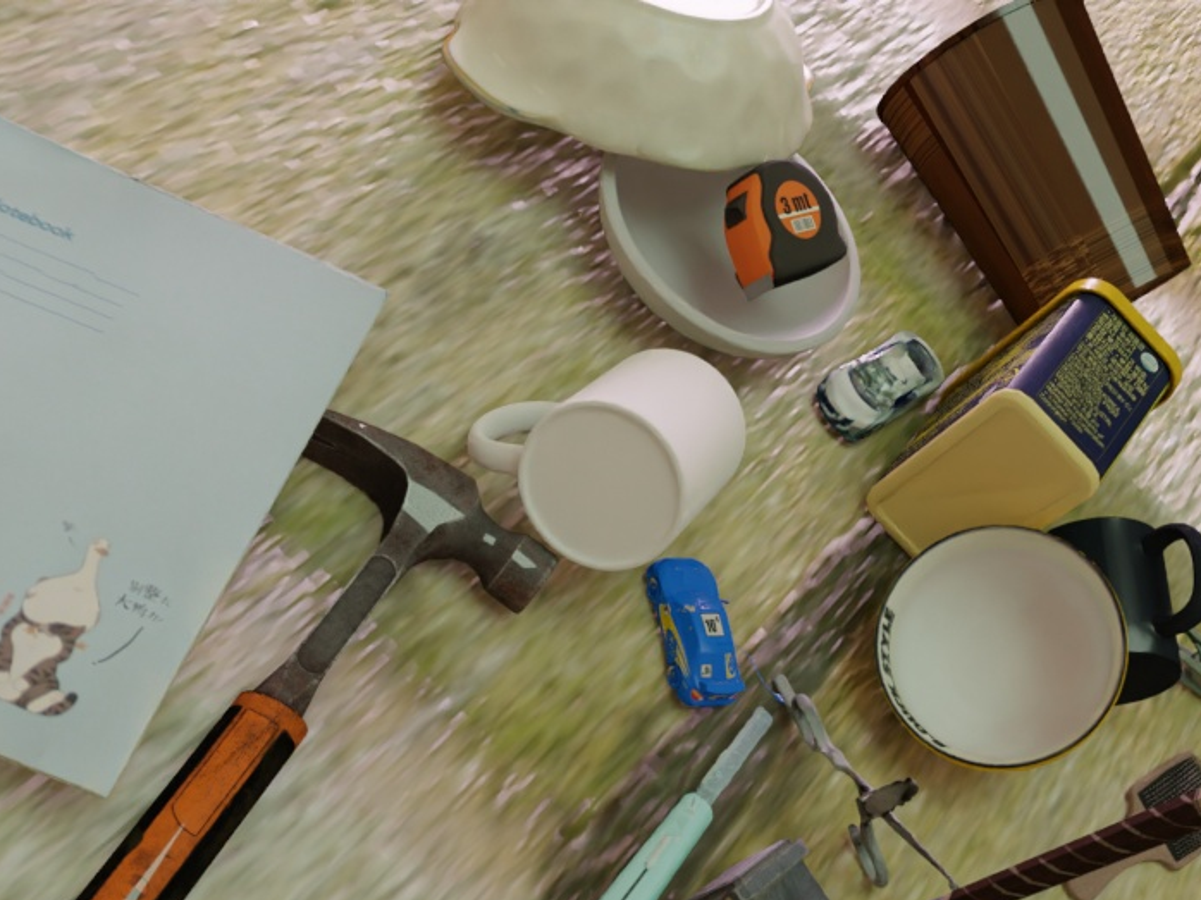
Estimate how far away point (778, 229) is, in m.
0.754
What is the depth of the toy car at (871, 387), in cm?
84.3
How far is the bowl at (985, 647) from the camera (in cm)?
76.4
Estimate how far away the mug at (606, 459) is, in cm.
69.0
